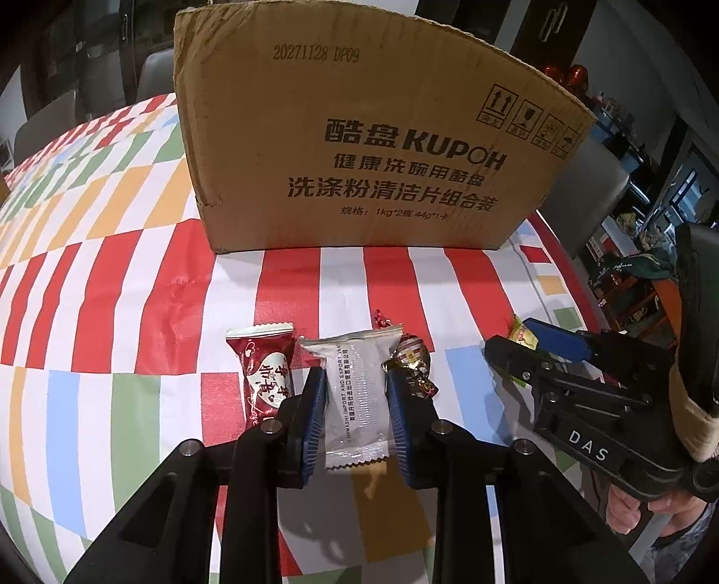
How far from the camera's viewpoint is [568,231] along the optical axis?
1.569ft

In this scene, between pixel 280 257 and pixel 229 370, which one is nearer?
pixel 229 370

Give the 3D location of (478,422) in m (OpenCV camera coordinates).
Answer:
(0.071, 0.068, 0.139)

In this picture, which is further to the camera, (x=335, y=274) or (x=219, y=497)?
(x=335, y=274)

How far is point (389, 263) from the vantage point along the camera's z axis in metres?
0.185

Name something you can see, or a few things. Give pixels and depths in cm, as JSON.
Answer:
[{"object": "white snack packet", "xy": [354, 395], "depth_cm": 11.0}, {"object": "KUPOH cardboard box", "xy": [359, 143], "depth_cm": 11.2}, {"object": "striped tablecloth", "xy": [134, 287], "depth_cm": 13.9}]

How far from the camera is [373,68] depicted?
7.8cm

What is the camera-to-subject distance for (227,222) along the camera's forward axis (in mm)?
140

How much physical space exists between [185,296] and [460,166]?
0.176 metres

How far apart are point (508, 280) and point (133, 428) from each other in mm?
277

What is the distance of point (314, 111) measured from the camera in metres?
0.093

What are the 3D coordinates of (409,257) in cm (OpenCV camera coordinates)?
(3.8, -3.4, 19.1)

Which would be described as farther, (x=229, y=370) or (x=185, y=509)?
(x=229, y=370)

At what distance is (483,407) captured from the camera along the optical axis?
14.4 cm

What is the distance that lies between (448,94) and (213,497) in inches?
6.77

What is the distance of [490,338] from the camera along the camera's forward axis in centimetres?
15.4

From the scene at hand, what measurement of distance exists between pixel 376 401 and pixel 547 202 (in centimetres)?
66.5

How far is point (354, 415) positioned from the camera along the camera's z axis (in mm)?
109
